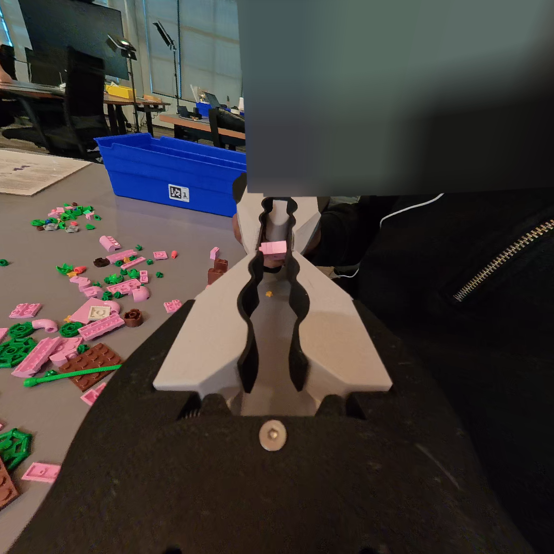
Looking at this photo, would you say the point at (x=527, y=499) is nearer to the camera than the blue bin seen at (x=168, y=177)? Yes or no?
Yes

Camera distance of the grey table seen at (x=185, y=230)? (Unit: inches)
Approximately 16.5 in.

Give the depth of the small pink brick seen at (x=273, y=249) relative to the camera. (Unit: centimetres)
Its depth is about 15.2 cm.

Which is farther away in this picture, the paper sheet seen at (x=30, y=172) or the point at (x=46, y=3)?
I'd go with the point at (x=46, y=3).

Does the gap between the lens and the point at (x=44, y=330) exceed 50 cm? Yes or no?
No

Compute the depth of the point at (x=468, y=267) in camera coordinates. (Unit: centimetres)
About 17.9 cm from the camera.

